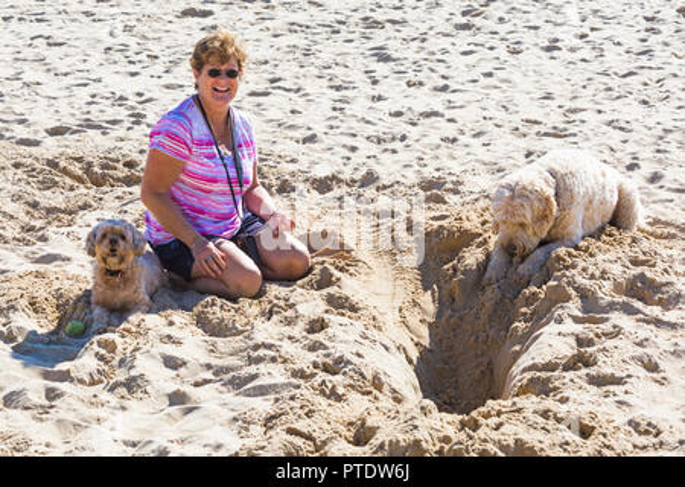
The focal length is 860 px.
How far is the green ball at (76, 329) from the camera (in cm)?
493.0
